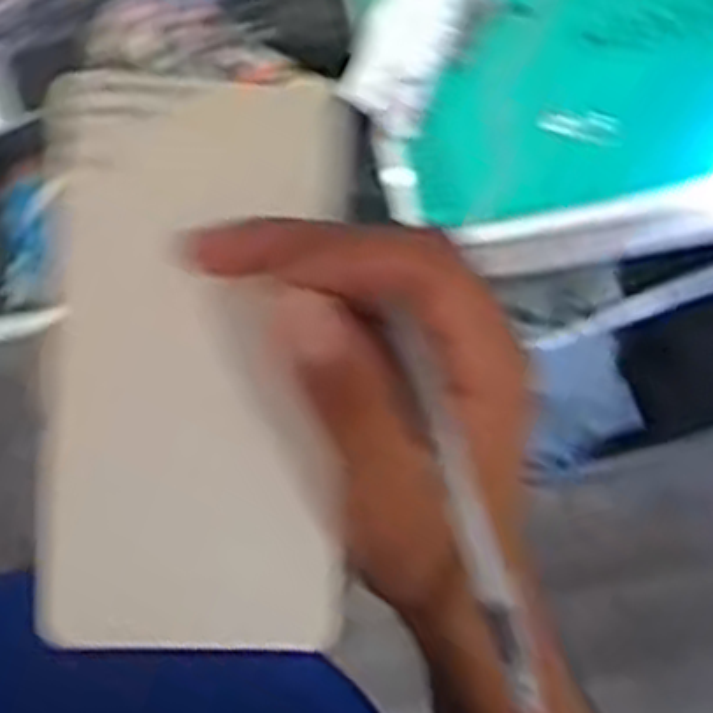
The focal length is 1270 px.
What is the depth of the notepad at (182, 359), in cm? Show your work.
Edges: (200, 80), (189, 648)
Actual span ≈ 17.1 cm
Span in pixels = sqrt((200 - 189)^2 + (648 - 80)^2) = 568 px
Depth = focal length * actual span / span in pixels = 1270 * 17.1 / 568 = 38.2 cm
